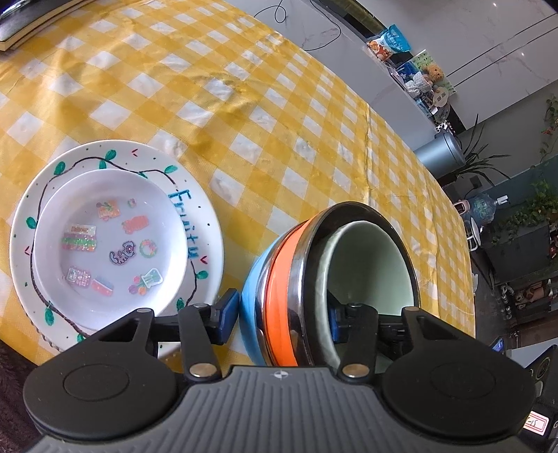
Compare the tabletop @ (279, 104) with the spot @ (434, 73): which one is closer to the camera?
the tabletop

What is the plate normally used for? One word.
Serving

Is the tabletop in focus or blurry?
Mostly sharp and in focus

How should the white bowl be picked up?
Grip it gently by the rim and keep it level.

